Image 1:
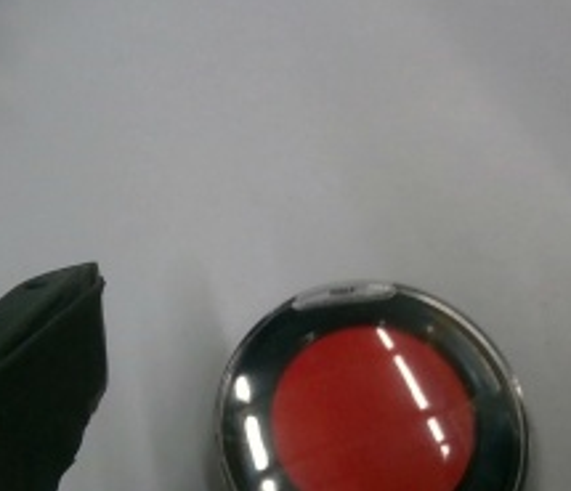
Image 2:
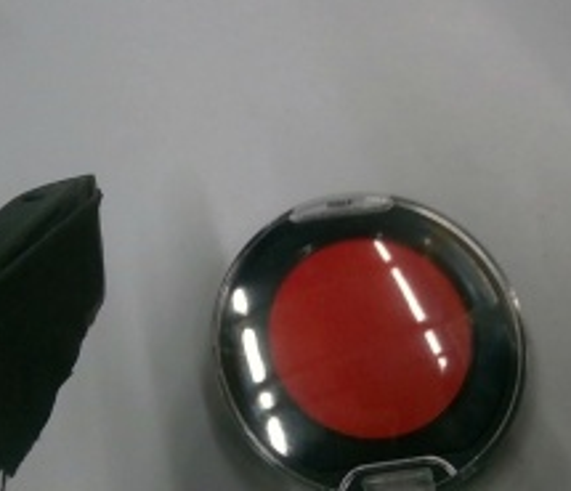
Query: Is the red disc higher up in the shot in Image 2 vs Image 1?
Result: Yes
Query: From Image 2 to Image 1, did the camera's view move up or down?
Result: Up
